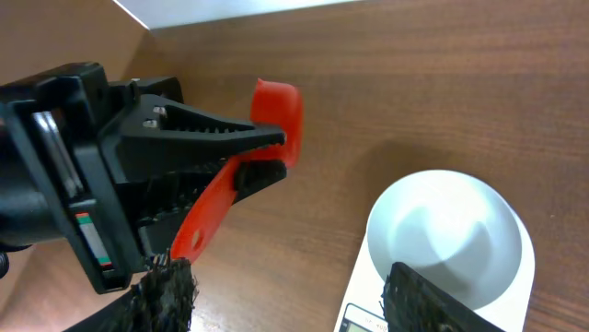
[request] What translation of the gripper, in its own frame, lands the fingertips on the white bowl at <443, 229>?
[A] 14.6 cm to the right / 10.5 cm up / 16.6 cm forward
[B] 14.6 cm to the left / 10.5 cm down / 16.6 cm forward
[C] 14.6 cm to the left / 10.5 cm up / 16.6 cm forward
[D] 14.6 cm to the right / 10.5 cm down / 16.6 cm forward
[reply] D
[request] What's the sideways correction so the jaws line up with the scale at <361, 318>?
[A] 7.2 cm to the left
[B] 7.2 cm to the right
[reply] B
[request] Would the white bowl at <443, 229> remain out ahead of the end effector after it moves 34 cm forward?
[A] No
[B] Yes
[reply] A
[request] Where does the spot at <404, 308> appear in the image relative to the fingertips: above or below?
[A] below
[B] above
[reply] A
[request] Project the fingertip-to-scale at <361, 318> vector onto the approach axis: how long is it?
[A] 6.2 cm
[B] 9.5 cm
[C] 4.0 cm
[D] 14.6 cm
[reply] D
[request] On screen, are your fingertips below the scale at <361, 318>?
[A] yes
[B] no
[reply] B
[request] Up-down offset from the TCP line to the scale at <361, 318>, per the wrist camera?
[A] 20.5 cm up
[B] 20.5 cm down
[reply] B
